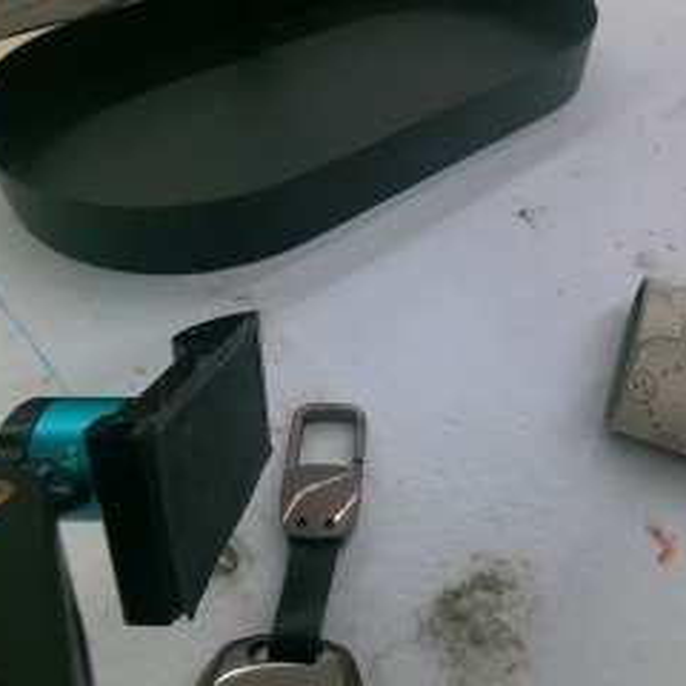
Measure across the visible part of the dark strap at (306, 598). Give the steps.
Physical size ≈ 1.1 cm
Opposite edges: (281, 595), (326, 602)
Apparent size = √((326 - 281)² + (602 - 595)²) = 46 px
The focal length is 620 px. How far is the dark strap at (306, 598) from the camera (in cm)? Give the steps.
Depth = focal length · physical size / apparent size = 620 · 1.1 / 46 = 14.8 cm
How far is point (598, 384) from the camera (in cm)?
20.2
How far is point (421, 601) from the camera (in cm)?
15.5
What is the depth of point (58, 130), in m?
0.263
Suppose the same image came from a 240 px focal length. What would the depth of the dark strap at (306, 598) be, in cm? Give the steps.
Depth = focal length · physical size / apparent size = 240 · 1.1 / 46 = 5.7 cm
